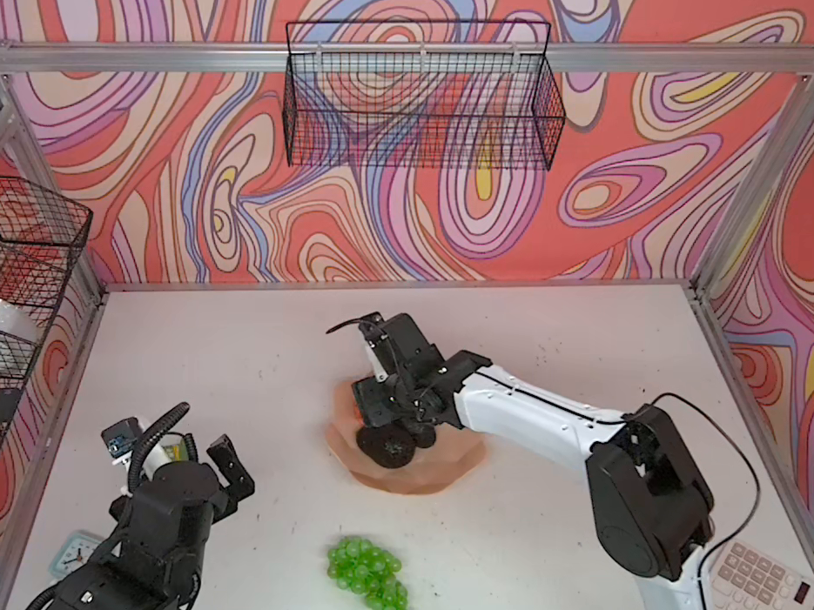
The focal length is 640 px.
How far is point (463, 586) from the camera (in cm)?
87.6
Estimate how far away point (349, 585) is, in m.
0.83
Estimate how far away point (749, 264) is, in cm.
115.1
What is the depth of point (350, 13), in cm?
90.6
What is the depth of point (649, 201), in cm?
115.4
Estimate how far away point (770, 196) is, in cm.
109.2
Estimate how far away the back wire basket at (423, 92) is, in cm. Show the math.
Endpoints: (423, 19), (423, 166)
True span ≈ 23.3 cm
Apparent span = 166 − 19 = 147 px
Depth = focal length × true span / apparent span = 640 × 23.3 / 147 = 101.4 cm
